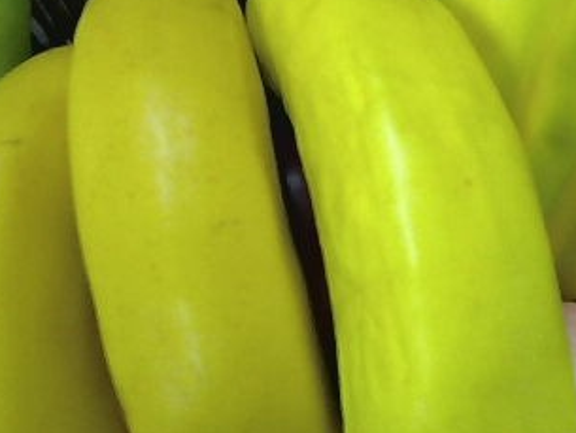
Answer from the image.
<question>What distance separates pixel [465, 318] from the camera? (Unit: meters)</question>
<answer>0.138 m</answer>
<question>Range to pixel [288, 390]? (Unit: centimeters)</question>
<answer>15.8 cm</answer>
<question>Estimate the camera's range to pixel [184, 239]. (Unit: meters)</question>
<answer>0.159 m</answer>
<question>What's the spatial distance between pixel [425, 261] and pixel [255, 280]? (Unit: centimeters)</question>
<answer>3.4 cm</answer>
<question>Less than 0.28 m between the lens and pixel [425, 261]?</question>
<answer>yes</answer>
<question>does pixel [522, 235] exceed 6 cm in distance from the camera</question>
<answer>yes</answer>
